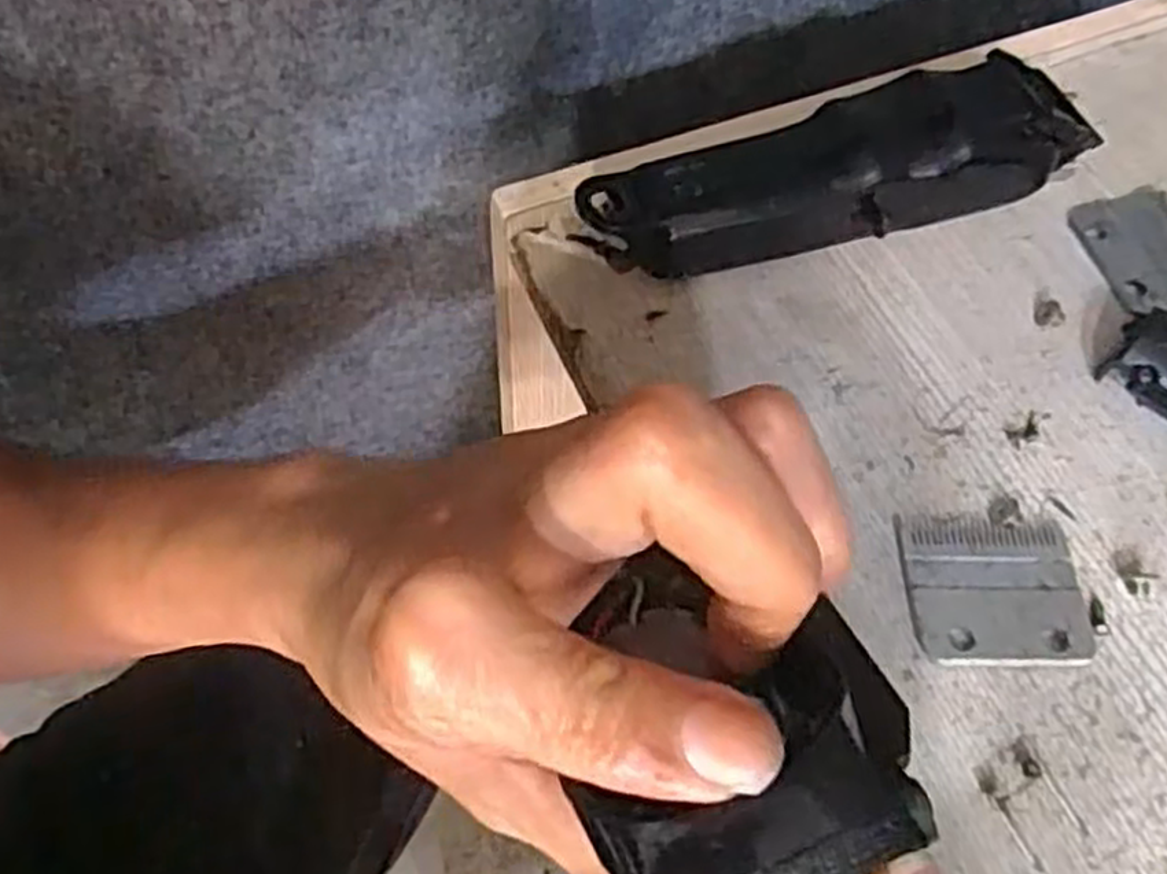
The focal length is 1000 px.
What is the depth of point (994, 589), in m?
0.270
